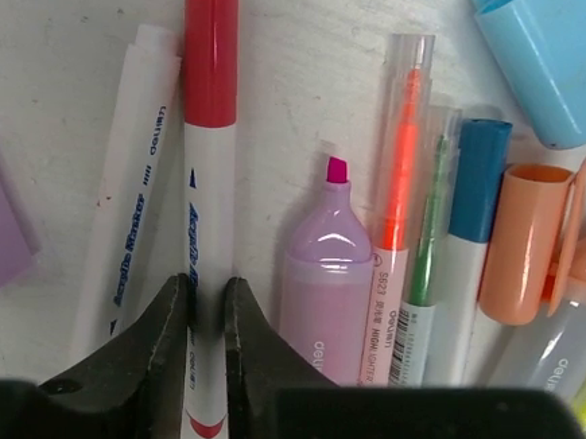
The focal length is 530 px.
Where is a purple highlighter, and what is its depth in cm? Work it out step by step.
Location: (326, 272)
Edges: (284, 264), (371, 275)
Size in pixels = sqrt((371 - 284)^2 + (275 - 264)^2) = 88 px
True size: about 2.3 cm
Distance = focal length * true size / size in pixels = 530 * 2.3 / 88 = 13.9 cm
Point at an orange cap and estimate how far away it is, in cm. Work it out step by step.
Location: (528, 245)
Edges: (515, 324), (550, 165)
Size in pixels = sqrt((550 - 515)^2 + (324 - 165)^2) = 163 px
True size: about 4.1 cm
Distance = focal length * true size / size in pixels = 530 * 4.1 / 163 = 13.3 cm
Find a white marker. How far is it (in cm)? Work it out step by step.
Location: (131, 171)
Edges: (99, 191), (149, 200)
Size in pixels = sqrt((149 - 99)^2 + (200 - 191)^2) = 51 px
True size: about 1.3 cm
Distance = focal length * true size / size in pixels = 530 * 1.3 / 51 = 13.5 cm
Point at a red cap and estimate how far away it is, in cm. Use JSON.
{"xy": [212, 58], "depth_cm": 11.9}
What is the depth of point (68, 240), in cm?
14.4
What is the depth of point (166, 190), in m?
0.139
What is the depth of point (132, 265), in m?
0.142
